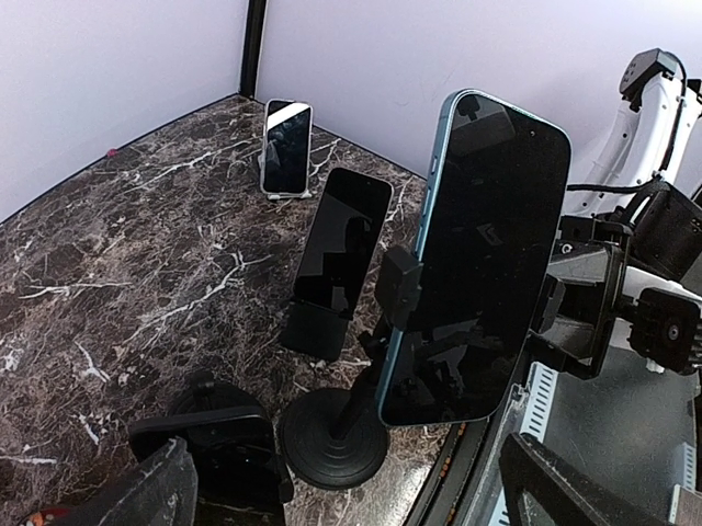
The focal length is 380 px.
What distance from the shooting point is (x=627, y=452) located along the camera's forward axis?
0.391m

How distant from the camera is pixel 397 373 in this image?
0.150 meters

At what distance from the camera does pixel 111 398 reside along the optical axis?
332 millimetres

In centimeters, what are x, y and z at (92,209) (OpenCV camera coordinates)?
(-38.9, -8.5, 49.5)

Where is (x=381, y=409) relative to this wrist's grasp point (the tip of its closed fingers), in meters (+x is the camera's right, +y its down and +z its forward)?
(0.014, 0.008, 0.061)

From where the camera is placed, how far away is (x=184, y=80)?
69.0 centimetres

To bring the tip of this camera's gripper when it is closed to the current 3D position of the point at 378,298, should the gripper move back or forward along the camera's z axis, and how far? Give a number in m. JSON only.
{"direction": "forward", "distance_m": 0.057}

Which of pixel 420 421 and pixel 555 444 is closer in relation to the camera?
pixel 420 421

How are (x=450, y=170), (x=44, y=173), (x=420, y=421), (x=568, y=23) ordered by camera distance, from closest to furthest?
(x=450, y=170), (x=420, y=421), (x=568, y=23), (x=44, y=173)

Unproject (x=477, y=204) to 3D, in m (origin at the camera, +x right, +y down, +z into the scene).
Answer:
(0.052, -0.023, 0.138)

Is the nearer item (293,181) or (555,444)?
(555,444)

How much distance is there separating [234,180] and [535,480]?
1.992ft

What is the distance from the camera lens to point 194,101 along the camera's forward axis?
75.6 cm

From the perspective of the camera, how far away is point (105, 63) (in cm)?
50.0

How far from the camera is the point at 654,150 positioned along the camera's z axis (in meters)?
0.269

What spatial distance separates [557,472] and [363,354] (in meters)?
0.380

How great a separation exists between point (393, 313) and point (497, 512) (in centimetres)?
35.0

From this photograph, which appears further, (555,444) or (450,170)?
(555,444)

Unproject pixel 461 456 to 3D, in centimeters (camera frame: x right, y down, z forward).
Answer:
(13.4, 21.6, 37.1)

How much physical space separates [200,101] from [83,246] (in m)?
0.476

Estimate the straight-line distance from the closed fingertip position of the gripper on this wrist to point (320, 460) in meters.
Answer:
0.280

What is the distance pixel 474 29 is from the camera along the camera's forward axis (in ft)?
1.835

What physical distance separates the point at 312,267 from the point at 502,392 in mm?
254

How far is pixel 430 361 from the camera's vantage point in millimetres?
153

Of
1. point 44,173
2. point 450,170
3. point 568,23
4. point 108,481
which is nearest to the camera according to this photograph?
point 450,170

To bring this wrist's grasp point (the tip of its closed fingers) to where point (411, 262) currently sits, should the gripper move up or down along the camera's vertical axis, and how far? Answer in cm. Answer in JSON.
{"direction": "up", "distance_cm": 5.5}

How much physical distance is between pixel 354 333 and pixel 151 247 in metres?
0.300
